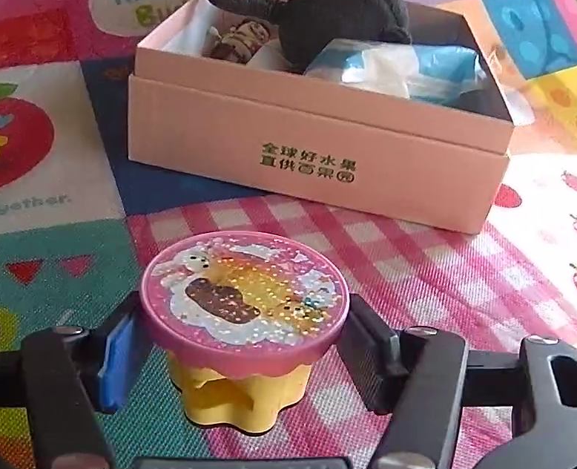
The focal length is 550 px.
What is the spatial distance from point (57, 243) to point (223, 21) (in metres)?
0.25

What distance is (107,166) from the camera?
296 mm

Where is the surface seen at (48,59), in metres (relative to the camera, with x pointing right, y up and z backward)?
(-0.190, 0.137, -0.395)

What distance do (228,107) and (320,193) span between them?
0.07 metres

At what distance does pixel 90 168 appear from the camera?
29.2cm

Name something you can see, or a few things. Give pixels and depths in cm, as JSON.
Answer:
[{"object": "lidded toy pot", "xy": [244, 319], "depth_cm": 11.0}, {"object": "mat", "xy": [569, 267], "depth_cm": 28.5}, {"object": "pink box", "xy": [320, 119], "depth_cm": 26.4}, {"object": "black plush", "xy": [346, 15], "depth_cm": 33.7}]

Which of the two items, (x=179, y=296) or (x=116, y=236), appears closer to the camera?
(x=179, y=296)

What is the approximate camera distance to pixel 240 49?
1.270ft

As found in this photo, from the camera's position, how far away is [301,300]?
116 millimetres

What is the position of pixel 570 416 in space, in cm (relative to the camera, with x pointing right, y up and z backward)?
(3.9, -2.6, -6.7)

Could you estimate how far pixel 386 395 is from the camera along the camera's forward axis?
0.10 m

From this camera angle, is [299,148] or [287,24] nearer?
[299,148]

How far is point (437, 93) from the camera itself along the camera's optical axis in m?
0.30

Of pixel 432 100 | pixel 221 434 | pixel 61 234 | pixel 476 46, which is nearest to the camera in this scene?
pixel 221 434

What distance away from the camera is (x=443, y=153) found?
0.875ft

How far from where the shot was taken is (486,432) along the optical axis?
0.634 feet

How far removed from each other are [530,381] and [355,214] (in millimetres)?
216

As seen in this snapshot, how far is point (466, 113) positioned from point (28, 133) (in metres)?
0.25
